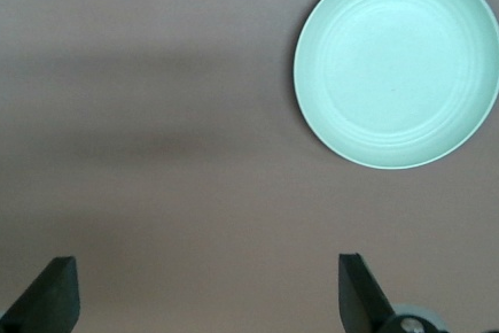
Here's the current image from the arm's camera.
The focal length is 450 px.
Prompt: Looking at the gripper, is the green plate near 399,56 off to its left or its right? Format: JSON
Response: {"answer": "right"}

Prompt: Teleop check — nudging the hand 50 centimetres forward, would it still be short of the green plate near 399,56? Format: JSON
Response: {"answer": false}

